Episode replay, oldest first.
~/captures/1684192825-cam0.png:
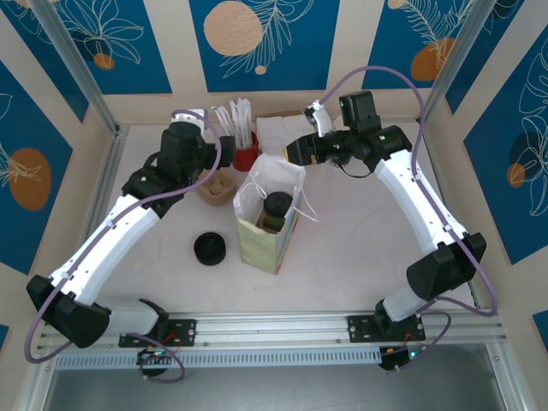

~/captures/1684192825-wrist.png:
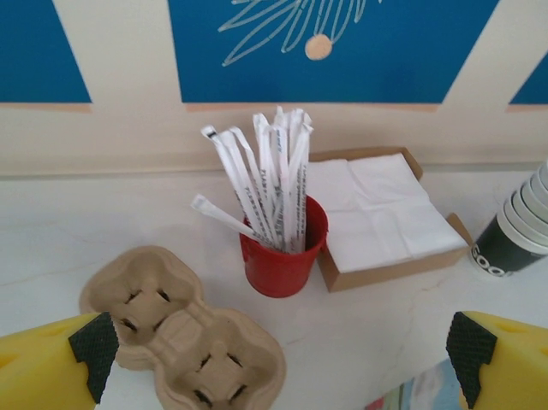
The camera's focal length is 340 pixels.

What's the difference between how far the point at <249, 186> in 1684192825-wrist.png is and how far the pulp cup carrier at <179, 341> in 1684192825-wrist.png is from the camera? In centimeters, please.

6.3

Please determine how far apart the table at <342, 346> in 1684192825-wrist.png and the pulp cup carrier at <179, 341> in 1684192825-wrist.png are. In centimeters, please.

20.8

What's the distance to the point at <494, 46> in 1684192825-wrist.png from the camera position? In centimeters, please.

48.1

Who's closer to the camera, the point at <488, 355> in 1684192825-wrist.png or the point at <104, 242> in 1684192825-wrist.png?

point at <488, 355> in 1684192825-wrist.png

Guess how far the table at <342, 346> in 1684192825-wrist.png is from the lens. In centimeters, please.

41.8

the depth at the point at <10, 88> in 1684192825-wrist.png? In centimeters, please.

44.2

